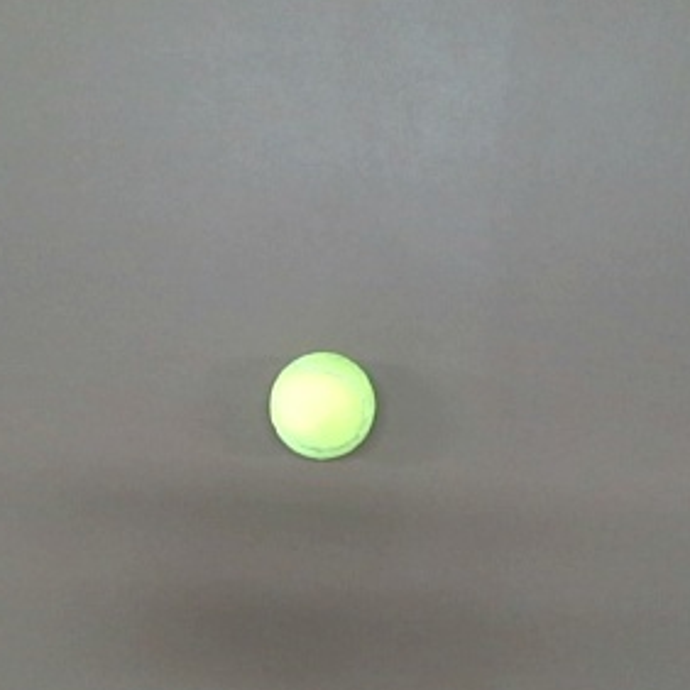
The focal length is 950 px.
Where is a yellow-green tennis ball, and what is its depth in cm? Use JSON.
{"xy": [324, 395], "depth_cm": 57.5}
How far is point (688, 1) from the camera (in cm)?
55.2
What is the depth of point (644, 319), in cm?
59.0
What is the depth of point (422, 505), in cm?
61.7
